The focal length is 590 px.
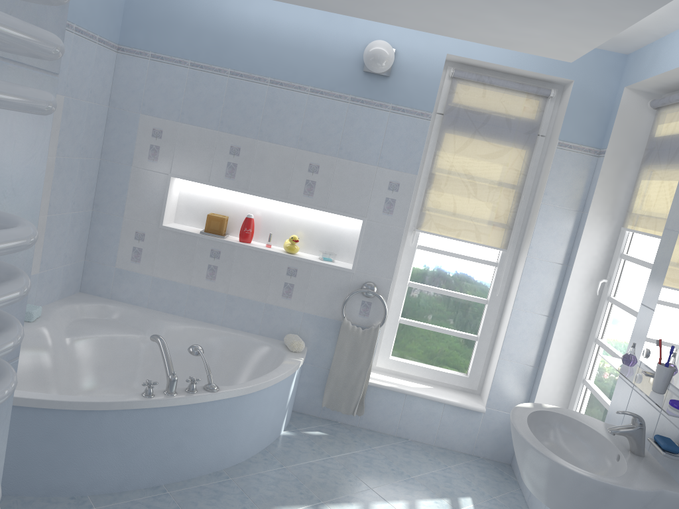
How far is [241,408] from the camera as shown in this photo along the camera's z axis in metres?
2.99

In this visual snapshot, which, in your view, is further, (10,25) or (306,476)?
(306,476)

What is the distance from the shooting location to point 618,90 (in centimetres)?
340

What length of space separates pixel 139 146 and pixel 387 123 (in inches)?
61.5

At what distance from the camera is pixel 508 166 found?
3697 millimetres

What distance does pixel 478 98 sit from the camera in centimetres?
366

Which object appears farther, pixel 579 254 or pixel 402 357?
pixel 402 357

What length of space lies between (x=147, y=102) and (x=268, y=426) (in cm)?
210

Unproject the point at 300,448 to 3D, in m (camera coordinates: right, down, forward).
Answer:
(-0.22, 1.12, 3.39)

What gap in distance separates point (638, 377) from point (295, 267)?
2109mm

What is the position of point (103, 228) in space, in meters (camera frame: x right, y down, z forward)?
(-1.52, -0.17, 3.80)

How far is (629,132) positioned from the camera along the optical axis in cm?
335

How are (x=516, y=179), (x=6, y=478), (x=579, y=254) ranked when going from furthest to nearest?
(x=516, y=179), (x=579, y=254), (x=6, y=478)

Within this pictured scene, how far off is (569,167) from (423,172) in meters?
0.87

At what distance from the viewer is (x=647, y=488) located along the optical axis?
1883mm

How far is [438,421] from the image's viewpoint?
378 cm

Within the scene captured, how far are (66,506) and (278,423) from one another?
1.23 meters

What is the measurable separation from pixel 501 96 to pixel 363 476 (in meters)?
2.40

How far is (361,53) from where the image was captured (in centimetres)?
352

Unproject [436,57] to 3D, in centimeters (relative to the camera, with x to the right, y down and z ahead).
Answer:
(58, -117, 348)

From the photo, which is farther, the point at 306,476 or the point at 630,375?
the point at 306,476

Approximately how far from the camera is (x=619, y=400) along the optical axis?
2.52 m

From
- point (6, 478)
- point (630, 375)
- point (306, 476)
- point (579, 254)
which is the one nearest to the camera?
point (630, 375)
